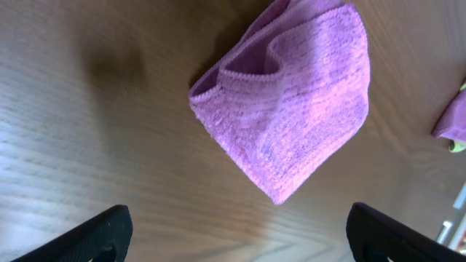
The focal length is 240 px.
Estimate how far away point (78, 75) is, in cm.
13.2
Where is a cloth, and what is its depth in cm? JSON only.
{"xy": [450, 127], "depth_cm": 43.3}
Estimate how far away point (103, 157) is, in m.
0.15
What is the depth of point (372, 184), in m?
0.38
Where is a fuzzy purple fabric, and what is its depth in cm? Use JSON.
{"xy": [279, 102], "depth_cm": 15.6}
